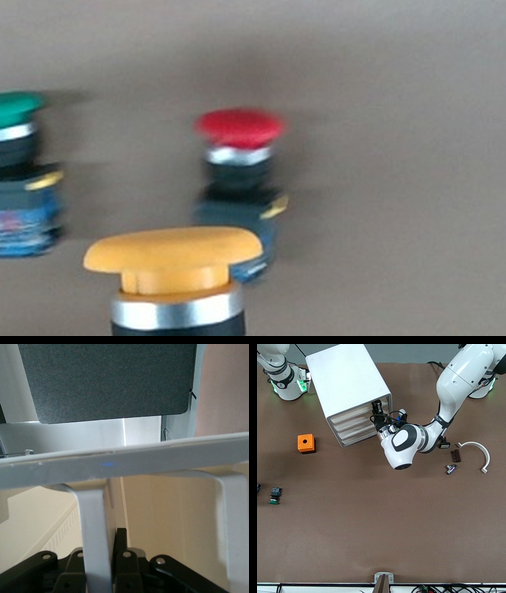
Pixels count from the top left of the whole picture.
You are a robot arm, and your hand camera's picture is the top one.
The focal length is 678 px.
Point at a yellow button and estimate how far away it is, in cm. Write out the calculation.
Position in the image: (171, 256)
Endpoints: (84, 261), (246, 261)
Span in the image = 246 - 84 = 162 px
True span: about 3.7 cm
Depth = focal length * true span / span in the image = 678 * 3.7 / 162 = 15.5 cm
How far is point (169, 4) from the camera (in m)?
0.318
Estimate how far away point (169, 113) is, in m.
0.332
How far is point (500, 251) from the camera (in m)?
0.328
